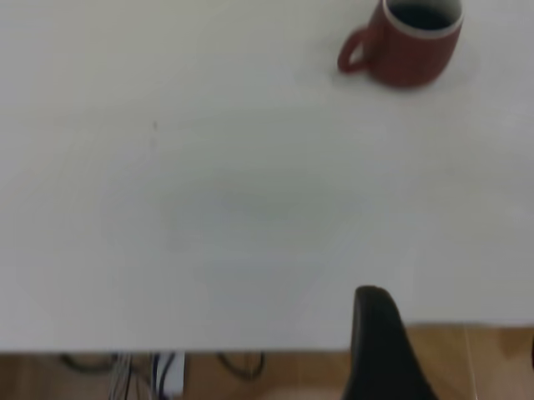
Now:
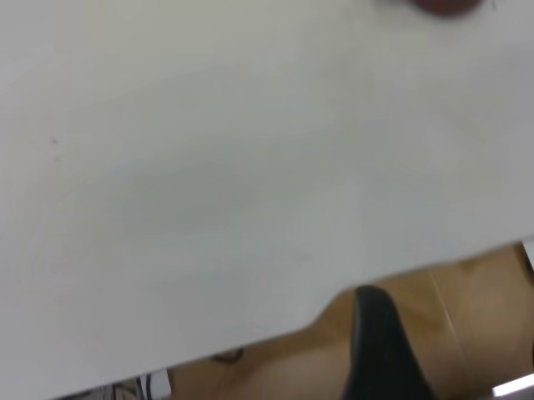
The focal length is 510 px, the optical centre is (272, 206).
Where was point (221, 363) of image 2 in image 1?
[236, 377]
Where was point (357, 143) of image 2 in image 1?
[437, 185]
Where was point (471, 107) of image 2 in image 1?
out of view
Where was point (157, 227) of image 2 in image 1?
[228, 216]
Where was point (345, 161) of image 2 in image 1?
[421, 198]
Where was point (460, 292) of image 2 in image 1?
[495, 373]
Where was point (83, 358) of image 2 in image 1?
[131, 317]
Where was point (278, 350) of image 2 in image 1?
[295, 379]
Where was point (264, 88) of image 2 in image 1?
[359, 113]
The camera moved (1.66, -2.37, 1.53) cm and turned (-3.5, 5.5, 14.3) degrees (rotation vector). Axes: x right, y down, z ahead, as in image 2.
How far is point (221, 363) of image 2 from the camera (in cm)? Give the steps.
In image 1: (236, 377)
Lens distortion: small
Corrected for the turn = (236, 377) rotated by (3.5, -5.5, -14.3) degrees = (227, 354)
Parallax in y = 354 − 363 = -9 px, too small to triangulate
Depth by eye ≈ 132.8 cm
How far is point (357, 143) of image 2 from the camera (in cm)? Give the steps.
In image 1: (437, 185)
Lens distortion: small
Corrected for the turn = (437, 185) rotated by (3.5, -5.5, -14.3) degrees = (372, 121)
Parallax in y = 121 − 143 = -22 px
Pixels from centre = 121 − 206 = -85 px
Depth = (focal length × move down − pixels from centre × move ahead) / parallax = (510 × (-2.37) − (-85) × 1.53) / (-22) = (-1208.7 − (-130.05)) / (-22) = -1078.65 / (-22) = 49.0 cm
